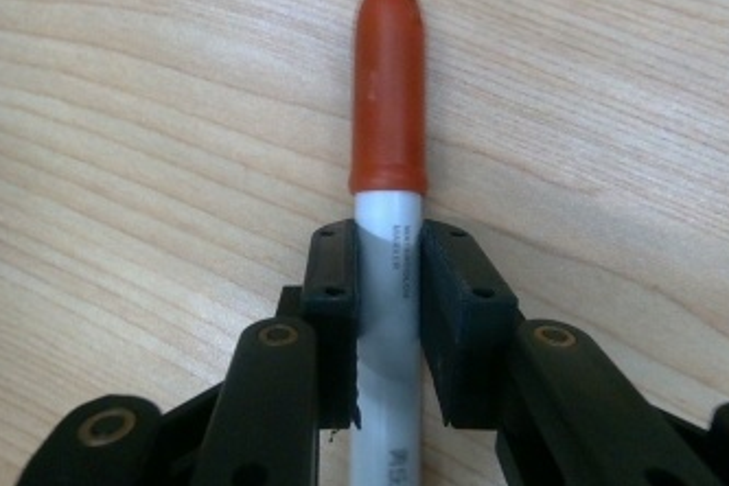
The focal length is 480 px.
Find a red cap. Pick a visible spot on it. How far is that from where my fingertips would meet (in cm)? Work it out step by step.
Where the fingertips would meet: at (378, 268), depth ≈ 11.2 cm
Red cap: at (388, 110), depth ≈ 8.8 cm
Forward = object depth − fingertip depth = 8.8 − 11.2 = -2.4 cm
Right of the fingertips ≈ 0.0 cm
Down from the fingertips ≈ -3.1 cm
Distance = √(forward² + right² + down²) = √((-2.4)² + 0.0² + (-3.1)²) = 3.9 cm
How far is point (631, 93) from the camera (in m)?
0.11
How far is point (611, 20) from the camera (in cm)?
11.1
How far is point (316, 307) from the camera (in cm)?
7.3
